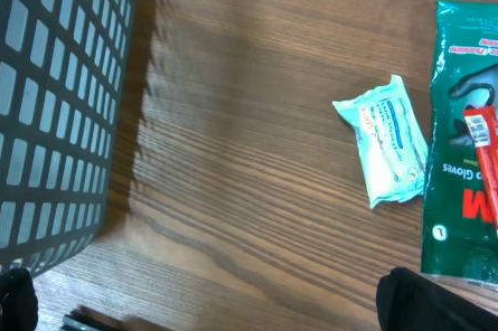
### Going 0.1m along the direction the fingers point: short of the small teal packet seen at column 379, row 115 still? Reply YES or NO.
YES

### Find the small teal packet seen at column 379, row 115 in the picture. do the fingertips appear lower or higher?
In the picture, the fingertips appear lower than the small teal packet seen at column 379, row 115.

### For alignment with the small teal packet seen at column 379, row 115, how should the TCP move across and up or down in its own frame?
It's 6.6in to the right and 1.9in down.

